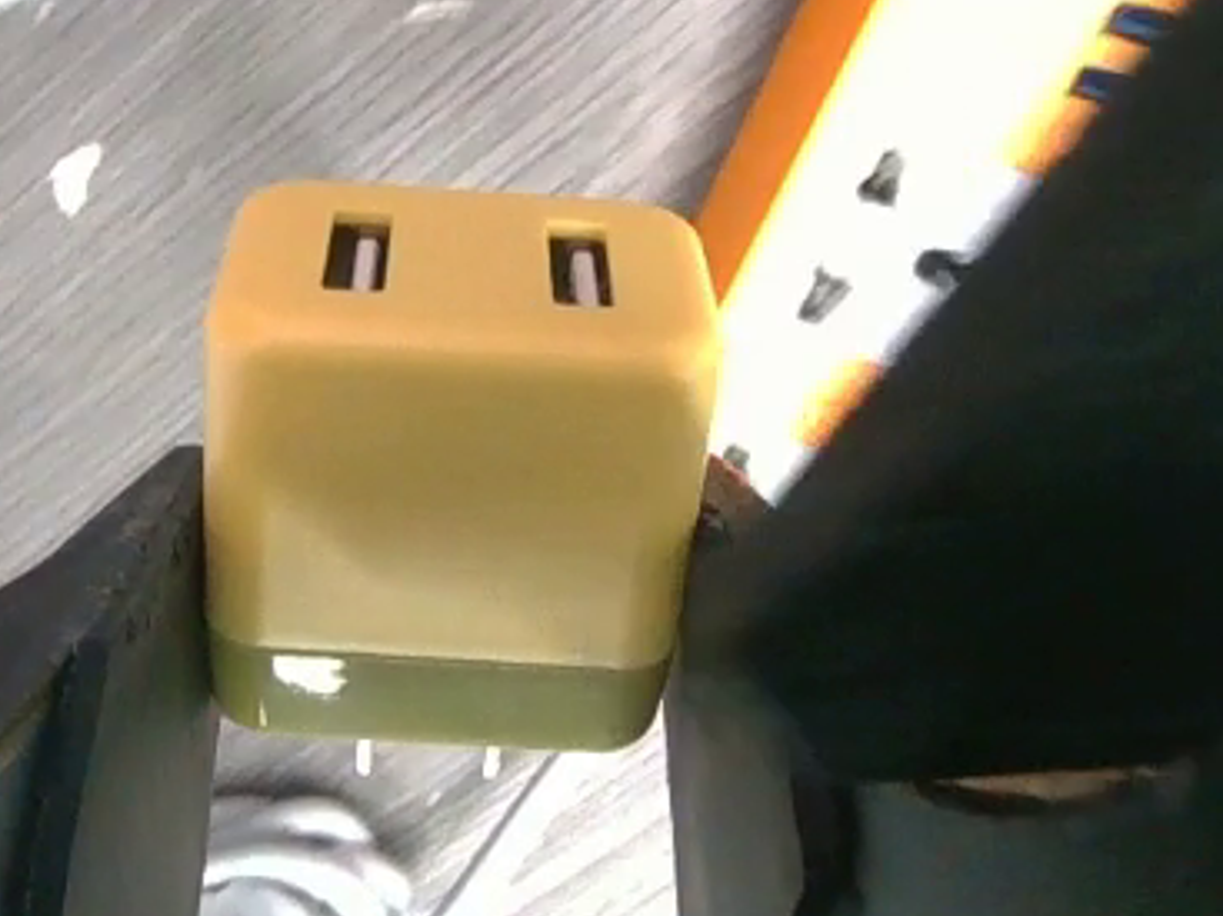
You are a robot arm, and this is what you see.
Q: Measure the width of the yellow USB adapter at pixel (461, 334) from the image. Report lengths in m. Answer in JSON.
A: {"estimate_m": 0.038}
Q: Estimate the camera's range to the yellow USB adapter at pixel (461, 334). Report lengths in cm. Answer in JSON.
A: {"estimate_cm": 10.7}
